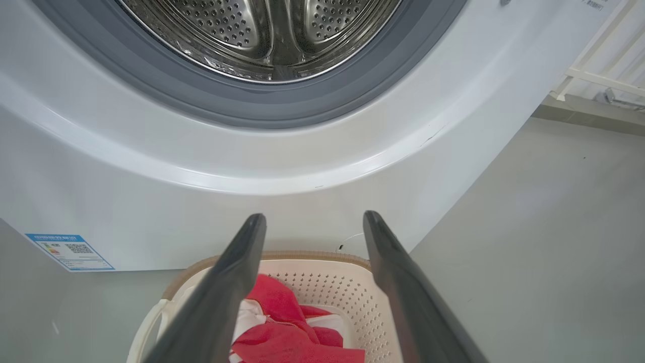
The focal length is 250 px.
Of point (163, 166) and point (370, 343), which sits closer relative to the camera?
point (163, 166)

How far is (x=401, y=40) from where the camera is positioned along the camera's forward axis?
0.693ft

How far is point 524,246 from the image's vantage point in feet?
2.12

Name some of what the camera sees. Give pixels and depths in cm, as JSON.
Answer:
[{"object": "drum", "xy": [262, 35], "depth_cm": 50.2}]

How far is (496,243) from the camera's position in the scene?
634 mm

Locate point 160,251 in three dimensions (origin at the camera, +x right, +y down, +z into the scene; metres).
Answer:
(-0.250, 0.087, 0.368)

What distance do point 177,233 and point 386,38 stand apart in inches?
13.66

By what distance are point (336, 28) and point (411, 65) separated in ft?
1.18

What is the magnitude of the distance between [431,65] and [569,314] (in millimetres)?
673

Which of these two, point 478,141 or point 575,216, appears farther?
point 575,216

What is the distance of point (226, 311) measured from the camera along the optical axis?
0.214ft

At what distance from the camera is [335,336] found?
1.226ft

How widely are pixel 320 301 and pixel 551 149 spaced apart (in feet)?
4.16

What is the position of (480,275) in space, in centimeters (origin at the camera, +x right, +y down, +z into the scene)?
(35.8, 18.4, 55.9)

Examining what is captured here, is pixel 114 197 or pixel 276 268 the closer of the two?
pixel 114 197

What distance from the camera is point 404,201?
1.174 feet

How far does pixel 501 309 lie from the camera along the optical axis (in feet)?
1.68

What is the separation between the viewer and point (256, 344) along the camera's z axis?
30.8 cm
